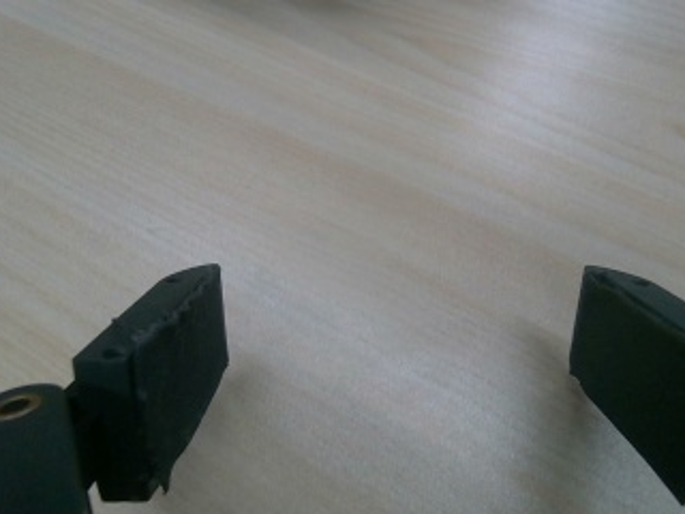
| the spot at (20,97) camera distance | 0.159m |
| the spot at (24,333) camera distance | 0.115m |
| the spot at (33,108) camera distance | 0.156m |
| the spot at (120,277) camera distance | 0.123m |
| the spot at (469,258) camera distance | 0.122m |
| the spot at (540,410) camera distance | 0.102m |
